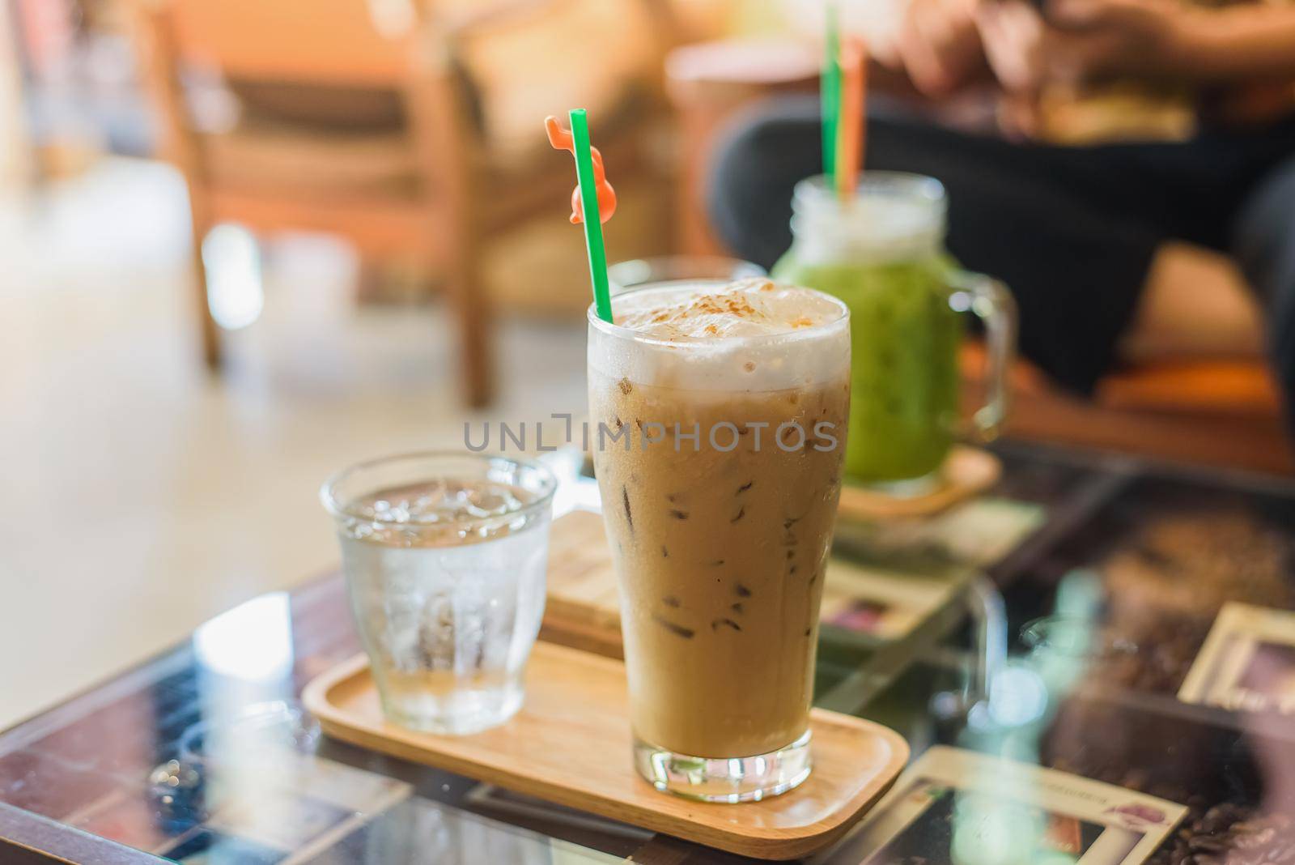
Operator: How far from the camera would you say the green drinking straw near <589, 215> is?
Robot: Approximately 66.9 centimetres
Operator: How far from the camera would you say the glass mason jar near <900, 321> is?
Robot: Approximately 92.8 centimetres
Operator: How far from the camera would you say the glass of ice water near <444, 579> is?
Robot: Approximately 73.4 centimetres
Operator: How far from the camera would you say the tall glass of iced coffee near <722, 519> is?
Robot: Approximately 66.9 centimetres
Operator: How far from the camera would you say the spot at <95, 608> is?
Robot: Approximately 138.5 centimetres
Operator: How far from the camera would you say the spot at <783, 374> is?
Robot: Approximately 65.7 centimetres
